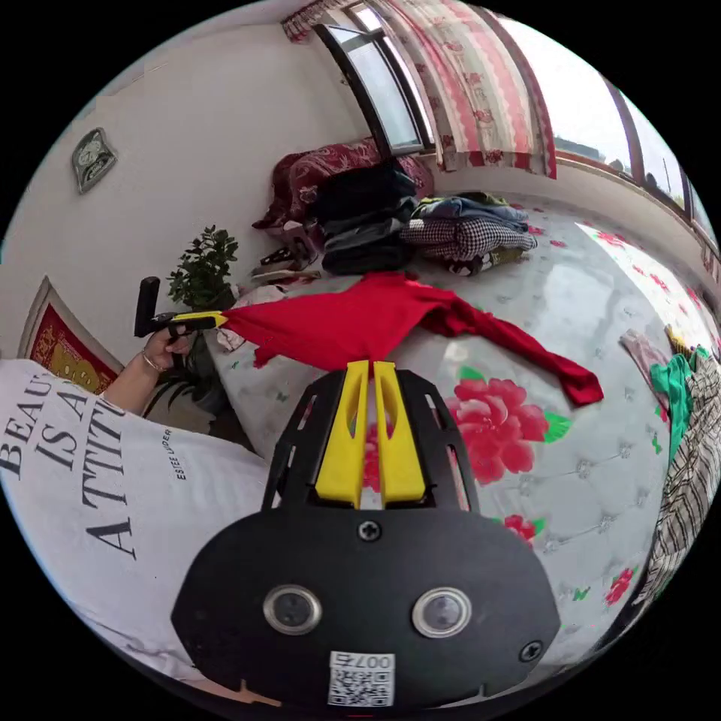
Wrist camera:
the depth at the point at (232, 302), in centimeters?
101.1 centimeters
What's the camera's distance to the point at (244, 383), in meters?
0.663 meters
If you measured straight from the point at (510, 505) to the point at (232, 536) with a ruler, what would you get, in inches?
15.6 inches
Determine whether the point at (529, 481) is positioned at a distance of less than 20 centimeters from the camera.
no
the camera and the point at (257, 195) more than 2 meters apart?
no
